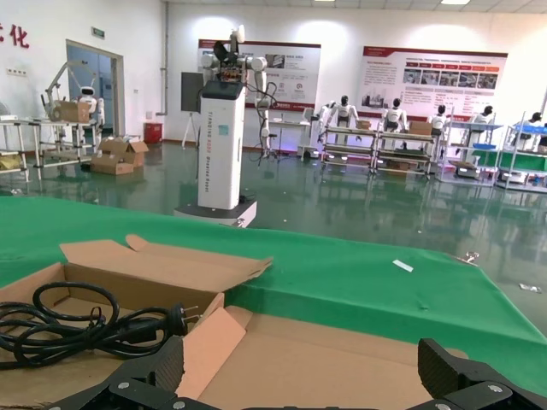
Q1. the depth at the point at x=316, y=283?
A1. That's 0.6 m.

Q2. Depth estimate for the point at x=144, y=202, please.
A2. The depth is 3.6 m.

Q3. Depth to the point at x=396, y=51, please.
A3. About 5.9 m.

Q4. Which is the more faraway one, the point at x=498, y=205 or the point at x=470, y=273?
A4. The point at x=498, y=205 is farther.

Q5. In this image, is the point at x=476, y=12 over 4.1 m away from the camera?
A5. yes

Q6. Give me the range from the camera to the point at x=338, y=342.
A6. Somewhere near 0.4 m.

